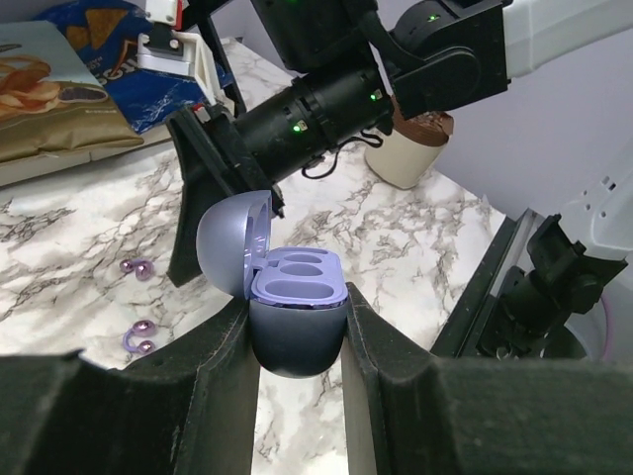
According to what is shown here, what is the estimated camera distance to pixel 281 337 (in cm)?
9.1

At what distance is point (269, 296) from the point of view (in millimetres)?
102

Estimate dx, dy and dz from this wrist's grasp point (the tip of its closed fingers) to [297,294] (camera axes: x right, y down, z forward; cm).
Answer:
(0.0, -0.4, -4.2)

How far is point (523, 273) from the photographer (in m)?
0.574

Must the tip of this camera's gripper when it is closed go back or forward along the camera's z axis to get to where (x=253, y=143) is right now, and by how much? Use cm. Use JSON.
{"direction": "forward", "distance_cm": 11.8}

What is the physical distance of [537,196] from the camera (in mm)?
711

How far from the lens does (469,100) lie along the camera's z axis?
261 mm

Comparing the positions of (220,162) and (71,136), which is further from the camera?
(71,136)

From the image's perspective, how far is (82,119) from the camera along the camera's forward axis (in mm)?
412

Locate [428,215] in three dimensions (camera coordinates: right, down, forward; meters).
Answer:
(0.175, -0.043, 0.620)

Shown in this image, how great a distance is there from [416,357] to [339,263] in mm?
62

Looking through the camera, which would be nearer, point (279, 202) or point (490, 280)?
point (279, 202)

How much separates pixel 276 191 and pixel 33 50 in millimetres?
399

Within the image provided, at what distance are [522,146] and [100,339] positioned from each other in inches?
27.68

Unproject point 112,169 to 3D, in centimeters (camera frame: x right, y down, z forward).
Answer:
(-24.9, -8.7, 46.2)

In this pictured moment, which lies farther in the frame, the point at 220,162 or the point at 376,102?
the point at 376,102

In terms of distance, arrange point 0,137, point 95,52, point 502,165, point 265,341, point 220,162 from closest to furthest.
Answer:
point 265,341 → point 220,162 → point 0,137 → point 95,52 → point 502,165

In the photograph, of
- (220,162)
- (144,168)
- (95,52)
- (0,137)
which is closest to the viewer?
(220,162)

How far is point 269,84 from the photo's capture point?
0.767m

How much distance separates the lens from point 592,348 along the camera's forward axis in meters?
0.515

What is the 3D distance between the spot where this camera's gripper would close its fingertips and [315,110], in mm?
159

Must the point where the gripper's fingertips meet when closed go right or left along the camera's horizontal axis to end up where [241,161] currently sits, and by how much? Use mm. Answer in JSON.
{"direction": "left", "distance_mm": 45}

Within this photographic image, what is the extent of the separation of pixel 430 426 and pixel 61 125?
0.482m

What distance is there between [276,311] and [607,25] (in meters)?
0.287

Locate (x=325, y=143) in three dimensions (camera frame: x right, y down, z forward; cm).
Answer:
(0.5, -7.1, 28.2)

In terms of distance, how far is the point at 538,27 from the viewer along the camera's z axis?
0.239m

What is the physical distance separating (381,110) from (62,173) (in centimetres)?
36.9
